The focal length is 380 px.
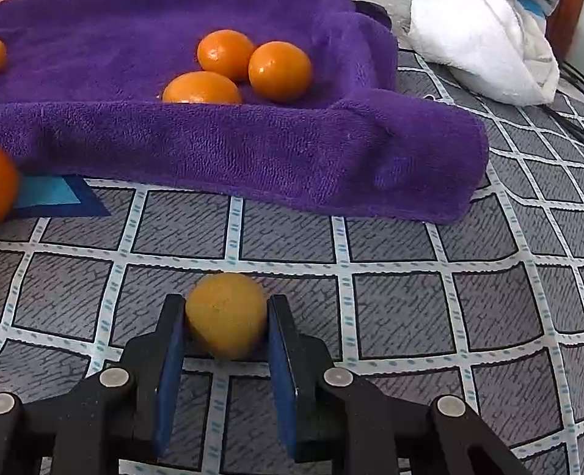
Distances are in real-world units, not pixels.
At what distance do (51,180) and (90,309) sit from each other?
7.6cm

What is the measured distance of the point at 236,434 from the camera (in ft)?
0.34

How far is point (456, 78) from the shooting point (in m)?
0.25

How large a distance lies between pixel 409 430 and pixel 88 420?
0.06 meters

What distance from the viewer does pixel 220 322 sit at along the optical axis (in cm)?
10.3

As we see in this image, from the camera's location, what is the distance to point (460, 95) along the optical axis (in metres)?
0.23

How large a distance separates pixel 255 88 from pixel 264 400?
152 millimetres

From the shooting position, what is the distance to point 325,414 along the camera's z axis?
0.07 m

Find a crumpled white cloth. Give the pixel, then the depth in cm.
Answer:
(481, 21), 20.3 cm

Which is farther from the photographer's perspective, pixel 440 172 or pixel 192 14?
pixel 192 14

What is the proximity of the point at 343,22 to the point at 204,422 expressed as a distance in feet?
0.72

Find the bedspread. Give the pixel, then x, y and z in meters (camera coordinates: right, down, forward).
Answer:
[402,296], at (0.042, 0.022, 0.136)

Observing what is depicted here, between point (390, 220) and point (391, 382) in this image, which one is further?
point (390, 220)

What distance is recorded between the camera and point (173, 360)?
0.289 feet

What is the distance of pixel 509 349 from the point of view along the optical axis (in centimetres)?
12.6

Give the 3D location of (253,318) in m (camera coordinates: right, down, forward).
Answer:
(-0.011, 0.023, 0.107)

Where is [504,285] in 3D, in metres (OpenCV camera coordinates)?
(0.092, 0.021, 0.142)

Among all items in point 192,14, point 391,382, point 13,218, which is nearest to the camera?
point 391,382

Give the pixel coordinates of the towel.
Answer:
[219, 150]

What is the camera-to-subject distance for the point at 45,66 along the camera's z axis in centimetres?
21.0

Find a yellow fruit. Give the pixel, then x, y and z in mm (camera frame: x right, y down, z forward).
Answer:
(226, 315), at (-18, 22, 104)
